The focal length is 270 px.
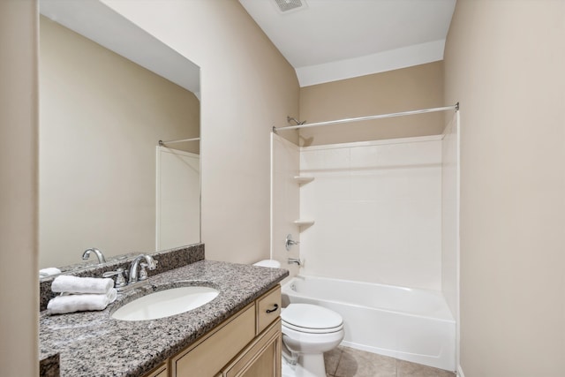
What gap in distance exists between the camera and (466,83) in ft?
5.50

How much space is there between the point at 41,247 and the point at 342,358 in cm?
207

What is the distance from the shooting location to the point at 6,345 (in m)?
0.31

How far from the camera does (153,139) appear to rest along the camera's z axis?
52.3 inches

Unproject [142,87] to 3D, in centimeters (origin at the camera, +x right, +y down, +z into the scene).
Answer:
(-68, -49, 129)

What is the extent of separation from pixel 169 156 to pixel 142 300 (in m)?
0.71

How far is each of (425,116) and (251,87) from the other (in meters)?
1.74

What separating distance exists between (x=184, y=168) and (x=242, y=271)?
0.66m

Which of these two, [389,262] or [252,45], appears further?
[389,262]

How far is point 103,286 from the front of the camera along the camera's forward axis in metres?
0.88

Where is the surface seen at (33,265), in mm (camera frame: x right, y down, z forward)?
(-330, 102, 352)

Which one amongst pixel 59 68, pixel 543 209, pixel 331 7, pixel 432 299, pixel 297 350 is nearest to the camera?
pixel 543 209

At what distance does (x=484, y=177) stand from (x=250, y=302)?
128cm

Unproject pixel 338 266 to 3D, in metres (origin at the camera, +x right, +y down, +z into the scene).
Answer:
(0.61, 0.85, 2.91)

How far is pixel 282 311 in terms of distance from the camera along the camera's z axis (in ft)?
6.41

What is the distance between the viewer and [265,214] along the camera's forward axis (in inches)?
91.4

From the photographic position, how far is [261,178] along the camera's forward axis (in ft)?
7.47

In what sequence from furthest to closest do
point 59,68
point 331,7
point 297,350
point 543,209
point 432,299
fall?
point 432,299 > point 331,7 > point 297,350 > point 59,68 > point 543,209

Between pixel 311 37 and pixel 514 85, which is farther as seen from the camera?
pixel 311 37

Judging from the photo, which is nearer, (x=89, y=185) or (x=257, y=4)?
(x=89, y=185)

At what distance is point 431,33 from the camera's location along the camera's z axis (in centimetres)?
239

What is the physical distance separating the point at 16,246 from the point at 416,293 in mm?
2858

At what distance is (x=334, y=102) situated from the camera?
3002 mm
